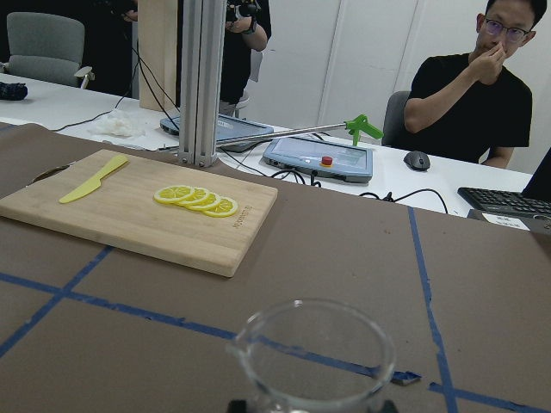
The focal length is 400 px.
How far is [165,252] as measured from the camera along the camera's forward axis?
0.48 metres

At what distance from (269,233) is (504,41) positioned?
1291 mm

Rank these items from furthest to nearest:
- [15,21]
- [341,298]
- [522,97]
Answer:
[15,21], [522,97], [341,298]

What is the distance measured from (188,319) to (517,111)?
156.7 centimetres

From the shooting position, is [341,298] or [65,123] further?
[65,123]

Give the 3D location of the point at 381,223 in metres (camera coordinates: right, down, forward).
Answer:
(0.172, 0.030, 0.652)

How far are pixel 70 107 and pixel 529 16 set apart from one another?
5.096ft

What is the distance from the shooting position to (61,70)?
7.909ft

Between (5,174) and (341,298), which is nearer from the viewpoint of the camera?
(341,298)

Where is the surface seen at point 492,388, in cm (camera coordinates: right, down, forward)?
(20.8, 17.7, 38.2)

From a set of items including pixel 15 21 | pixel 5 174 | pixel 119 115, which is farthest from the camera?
pixel 15 21

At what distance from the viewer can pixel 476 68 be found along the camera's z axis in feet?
4.65

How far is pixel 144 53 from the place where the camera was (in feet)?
4.31

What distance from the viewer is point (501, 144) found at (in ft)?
5.13

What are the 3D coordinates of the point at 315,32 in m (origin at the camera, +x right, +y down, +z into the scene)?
(0.233, -1.037, 2.385)

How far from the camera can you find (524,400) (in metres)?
0.38

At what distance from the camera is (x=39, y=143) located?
74.6cm

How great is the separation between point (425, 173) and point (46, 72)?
2.31m

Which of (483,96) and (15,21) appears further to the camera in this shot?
(15,21)

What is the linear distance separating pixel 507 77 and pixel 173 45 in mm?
1226

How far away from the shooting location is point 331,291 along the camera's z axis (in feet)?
1.57

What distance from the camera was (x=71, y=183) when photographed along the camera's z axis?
0.59m

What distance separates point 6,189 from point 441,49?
2.36 metres
